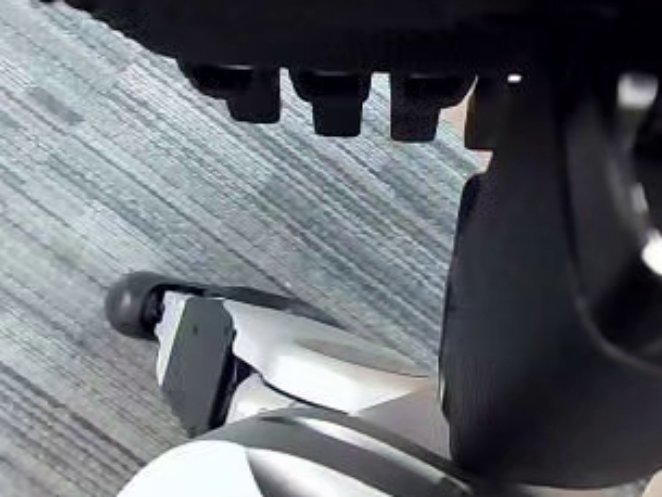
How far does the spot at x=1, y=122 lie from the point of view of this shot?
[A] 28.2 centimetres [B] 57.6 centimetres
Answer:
[B] 57.6 centimetres
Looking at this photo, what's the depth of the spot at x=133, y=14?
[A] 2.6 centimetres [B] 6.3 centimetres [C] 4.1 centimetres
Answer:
[B] 6.3 centimetres
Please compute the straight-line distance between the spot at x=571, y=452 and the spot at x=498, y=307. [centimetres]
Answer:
1.8 centimetres.
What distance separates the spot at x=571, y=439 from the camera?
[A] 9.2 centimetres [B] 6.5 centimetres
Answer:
[B] 6.5 centimetres
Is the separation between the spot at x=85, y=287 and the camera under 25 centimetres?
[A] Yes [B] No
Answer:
[B] No
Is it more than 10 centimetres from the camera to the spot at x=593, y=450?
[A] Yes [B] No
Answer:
[B] No
